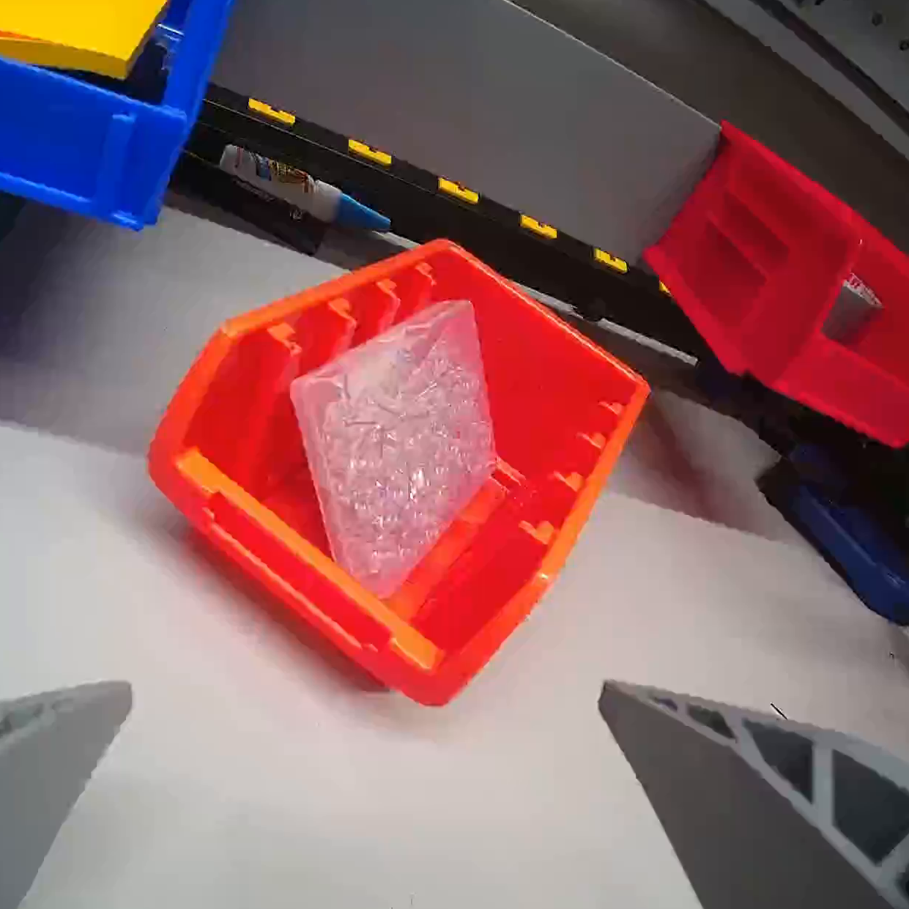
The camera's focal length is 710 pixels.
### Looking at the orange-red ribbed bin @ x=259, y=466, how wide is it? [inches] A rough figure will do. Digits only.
4

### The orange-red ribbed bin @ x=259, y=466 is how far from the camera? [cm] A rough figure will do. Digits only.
23

